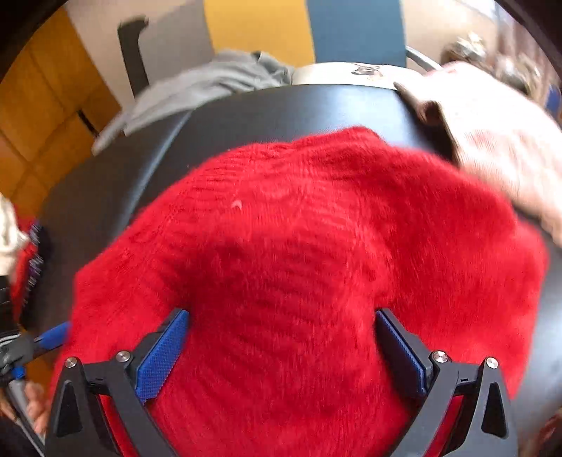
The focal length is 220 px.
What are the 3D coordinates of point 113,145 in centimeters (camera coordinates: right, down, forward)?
(-44.9, -27.2, 40.8)

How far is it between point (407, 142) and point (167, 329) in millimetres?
285

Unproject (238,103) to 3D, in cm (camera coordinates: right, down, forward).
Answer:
(-7.3, -24.8, 31.5)

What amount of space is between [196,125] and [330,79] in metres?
0.42

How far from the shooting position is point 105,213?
0.26m

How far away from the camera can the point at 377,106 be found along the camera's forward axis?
0.24m

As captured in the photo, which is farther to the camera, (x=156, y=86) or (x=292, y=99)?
(x=156, y=86)

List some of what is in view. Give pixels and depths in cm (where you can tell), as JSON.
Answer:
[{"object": "grey garment", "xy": [211, 81], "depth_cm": 52.5}, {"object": "pale pink garment", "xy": [499, 140]}, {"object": "fuzzy red knitted sweater", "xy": [299, 211]}]

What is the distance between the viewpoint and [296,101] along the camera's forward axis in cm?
28.0

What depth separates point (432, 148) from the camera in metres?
0.19

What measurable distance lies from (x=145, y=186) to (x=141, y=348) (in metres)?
0.26

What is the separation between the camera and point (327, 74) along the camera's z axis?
0.48m

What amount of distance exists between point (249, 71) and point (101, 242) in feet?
2.21

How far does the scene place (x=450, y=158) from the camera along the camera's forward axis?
0.596 ft

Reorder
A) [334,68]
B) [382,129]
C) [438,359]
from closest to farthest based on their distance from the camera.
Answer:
1. [438,359]
2. [382,129]
3. [334,68]

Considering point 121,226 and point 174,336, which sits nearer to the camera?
point 174,336

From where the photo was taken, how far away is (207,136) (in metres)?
0.28

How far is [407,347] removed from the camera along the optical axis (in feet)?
0.24
